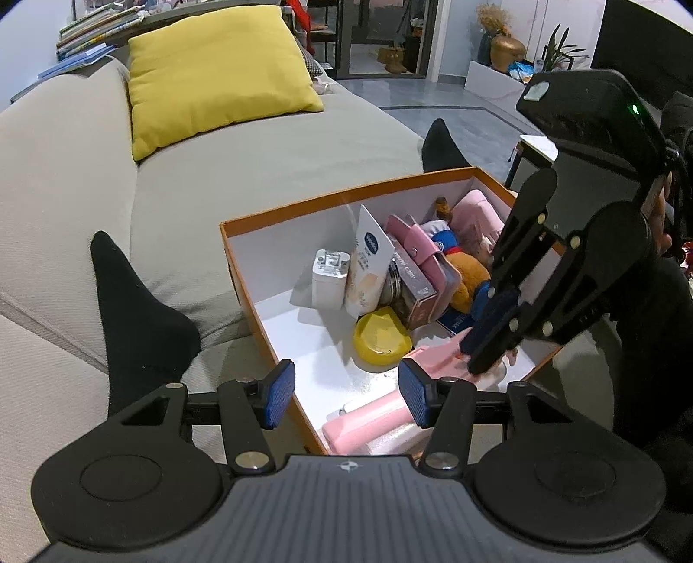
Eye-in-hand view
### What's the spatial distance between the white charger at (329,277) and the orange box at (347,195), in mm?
76

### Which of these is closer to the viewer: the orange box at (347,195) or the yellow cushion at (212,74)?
orange box

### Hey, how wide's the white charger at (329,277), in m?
0.031

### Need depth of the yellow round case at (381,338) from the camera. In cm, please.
29.2

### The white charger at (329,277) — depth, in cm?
29.4

